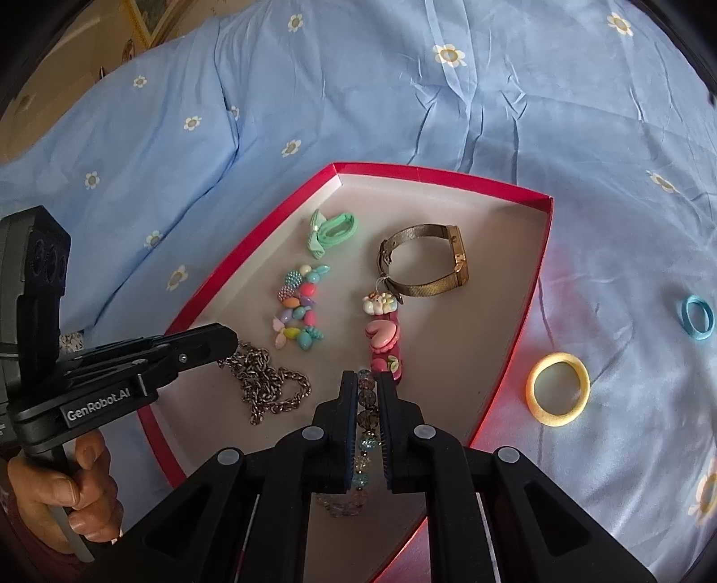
Check which of the watch at (426, 265) and the point at (559, 146) is farther from the camera. point at (559, 146)
Give me the range from the camera to the point at (240, 215). Use inches. 14.1
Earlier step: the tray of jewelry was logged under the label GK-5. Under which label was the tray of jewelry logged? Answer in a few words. Label GK-5
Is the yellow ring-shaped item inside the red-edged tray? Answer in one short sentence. No, it is lying on the cloth outside the tray.
Depth of the point at (498, 374) from the viewer? Use inches. 4.5
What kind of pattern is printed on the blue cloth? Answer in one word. Floral
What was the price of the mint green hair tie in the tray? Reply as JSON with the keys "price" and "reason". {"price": null, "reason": "The photo doesn't show what the hair tie cost, so I can't tell."}
Which is nearer to the camera, would you say: the point at (265, 258) or the point at (485, 193)? point at (485, 193)
